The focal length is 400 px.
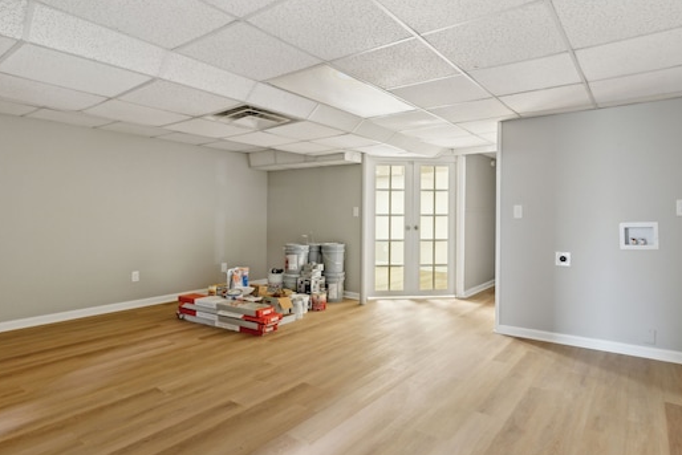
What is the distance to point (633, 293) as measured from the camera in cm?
342

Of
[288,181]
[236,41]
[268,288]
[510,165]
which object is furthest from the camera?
[288,181]

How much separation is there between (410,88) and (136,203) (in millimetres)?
4119

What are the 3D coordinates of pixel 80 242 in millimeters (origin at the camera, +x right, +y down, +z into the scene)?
(-3120, 173, 5107)

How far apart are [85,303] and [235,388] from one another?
126 inches

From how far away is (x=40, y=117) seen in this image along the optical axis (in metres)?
4.65

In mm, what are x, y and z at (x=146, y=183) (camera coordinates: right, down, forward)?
(-2614, -597, 5668)

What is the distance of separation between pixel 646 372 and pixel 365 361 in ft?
7.55

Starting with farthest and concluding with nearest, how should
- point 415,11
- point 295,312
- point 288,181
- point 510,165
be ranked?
point 288,181 → point 295,312 → point 510,165 → point 415,11

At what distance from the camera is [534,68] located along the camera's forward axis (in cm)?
271

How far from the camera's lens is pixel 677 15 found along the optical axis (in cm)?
194

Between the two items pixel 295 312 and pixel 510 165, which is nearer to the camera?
pixel 510 165

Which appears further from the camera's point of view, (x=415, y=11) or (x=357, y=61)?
(x=357, y=61)

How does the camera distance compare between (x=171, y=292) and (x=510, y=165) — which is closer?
(x=510, y=165)

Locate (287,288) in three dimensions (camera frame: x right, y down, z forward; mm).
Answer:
(-763, 888, 5929)

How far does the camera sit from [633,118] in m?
3.40

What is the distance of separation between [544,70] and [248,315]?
358 cm

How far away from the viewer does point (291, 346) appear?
12.9 feet

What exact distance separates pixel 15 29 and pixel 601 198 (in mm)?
4479

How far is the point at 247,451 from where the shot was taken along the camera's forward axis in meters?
2.19

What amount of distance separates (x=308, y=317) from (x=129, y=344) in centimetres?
194

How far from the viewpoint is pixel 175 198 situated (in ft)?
19.8

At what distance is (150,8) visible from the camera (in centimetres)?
222
